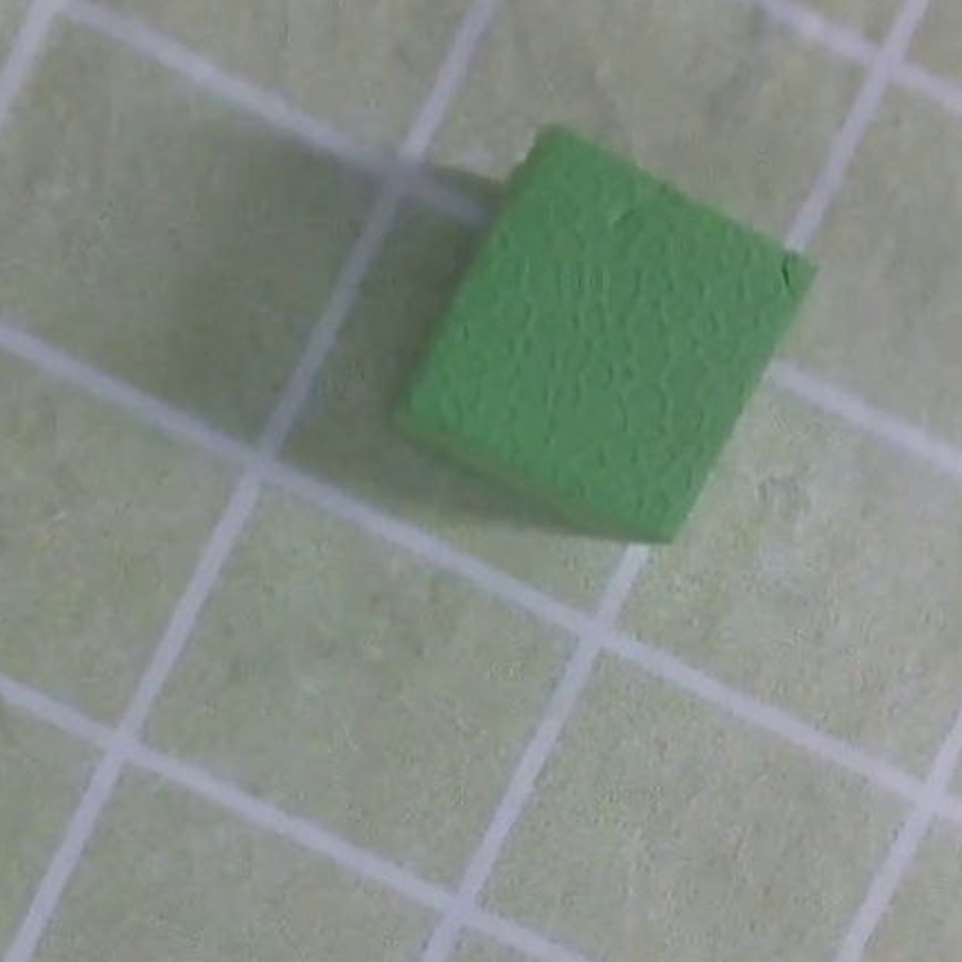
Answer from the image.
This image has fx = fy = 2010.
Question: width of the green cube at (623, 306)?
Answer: Best guess: 3.4 centimetres.

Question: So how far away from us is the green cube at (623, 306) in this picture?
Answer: About 22.4 centimetres from the camera.

